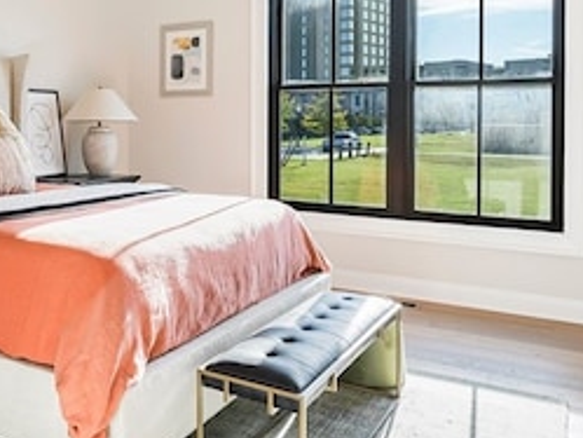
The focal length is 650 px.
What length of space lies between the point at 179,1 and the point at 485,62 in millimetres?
2257

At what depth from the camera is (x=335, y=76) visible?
471cm

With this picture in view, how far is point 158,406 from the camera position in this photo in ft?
6.46

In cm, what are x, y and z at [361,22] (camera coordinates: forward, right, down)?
(461, 47, -139)

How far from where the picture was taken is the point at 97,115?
4.32 metres

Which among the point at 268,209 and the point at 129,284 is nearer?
the point at 129,284

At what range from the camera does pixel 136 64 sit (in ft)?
16.9

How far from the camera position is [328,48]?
185 inches

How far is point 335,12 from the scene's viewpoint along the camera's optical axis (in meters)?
4.65

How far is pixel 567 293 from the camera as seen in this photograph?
14.1ft

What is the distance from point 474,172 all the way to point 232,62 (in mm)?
1817

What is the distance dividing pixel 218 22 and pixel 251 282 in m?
2.83

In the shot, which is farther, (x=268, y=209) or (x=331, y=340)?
(x=268, y=209)

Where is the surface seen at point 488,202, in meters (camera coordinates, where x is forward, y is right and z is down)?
(4.48, 1.17, -0.14)

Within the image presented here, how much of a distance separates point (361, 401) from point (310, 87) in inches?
98.2

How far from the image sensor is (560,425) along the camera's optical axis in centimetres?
290

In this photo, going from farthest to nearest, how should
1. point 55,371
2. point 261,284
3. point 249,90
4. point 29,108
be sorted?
point 249,90
point 29,108
point 261,284
point 55,371

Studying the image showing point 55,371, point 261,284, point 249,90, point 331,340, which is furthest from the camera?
point 249,90

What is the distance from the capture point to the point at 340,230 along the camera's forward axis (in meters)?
4.77

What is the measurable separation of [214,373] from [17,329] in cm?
62

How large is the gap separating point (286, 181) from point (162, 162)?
41.1 inches

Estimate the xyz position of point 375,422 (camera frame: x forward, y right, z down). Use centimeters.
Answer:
(277, 28, 76)

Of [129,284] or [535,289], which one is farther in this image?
[535,289]
